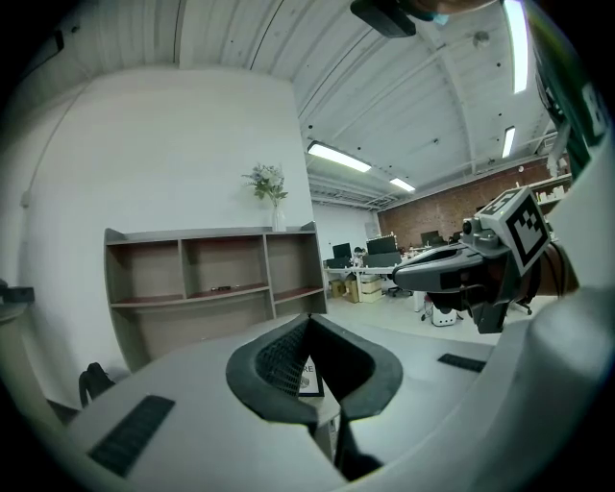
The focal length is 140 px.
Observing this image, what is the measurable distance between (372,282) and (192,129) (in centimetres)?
355.9

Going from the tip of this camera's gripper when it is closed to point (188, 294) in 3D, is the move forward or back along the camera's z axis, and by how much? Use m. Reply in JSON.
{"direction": "forward", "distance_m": 0.319}

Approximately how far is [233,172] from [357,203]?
4.905 m

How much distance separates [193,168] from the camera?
56.3 centimetres

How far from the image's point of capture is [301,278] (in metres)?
0.781

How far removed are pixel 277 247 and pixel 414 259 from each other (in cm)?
63.7

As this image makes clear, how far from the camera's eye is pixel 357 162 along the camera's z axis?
211.1 centimetres

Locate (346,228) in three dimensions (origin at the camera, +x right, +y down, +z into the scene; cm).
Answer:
(129.3, -55.5, 482.9)

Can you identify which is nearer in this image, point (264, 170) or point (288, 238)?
point (264, 170)

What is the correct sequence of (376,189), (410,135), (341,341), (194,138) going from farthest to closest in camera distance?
(376,189), (410,135), (194,138), (341,341)

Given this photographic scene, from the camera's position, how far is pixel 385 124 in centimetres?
178.3

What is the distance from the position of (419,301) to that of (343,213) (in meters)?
3.547

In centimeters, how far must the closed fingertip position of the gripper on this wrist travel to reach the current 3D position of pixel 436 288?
13.5

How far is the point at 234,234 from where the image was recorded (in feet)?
1.697

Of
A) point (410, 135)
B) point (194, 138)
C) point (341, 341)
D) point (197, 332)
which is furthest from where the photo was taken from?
point (410, 135)

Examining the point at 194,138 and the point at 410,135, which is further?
the point at 410,135

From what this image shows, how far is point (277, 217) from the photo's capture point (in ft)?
2.156

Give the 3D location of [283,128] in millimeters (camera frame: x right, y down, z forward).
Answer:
(-176, -841, 880)

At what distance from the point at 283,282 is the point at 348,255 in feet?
10.240

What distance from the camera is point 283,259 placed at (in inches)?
29.27

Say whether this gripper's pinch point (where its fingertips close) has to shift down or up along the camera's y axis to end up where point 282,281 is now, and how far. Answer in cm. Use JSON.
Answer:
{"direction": "down", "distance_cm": 13.4}

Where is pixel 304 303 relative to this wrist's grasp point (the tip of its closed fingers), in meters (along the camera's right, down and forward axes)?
(-0.031, 0.271, 0.658)

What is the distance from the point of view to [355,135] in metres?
2.058

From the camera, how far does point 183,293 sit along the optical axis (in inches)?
15.52

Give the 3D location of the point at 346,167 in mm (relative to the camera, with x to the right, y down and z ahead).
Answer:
(855, -1729, 2990)

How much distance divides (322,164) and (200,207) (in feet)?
9.202
